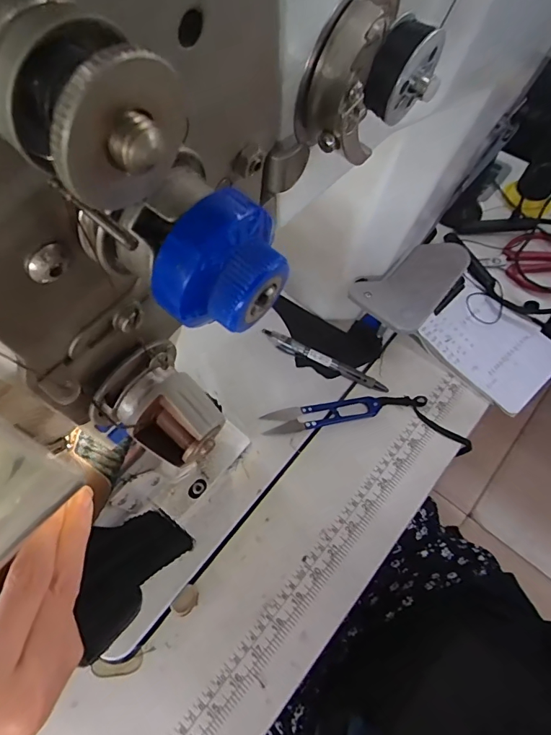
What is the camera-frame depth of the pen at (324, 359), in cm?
45.4
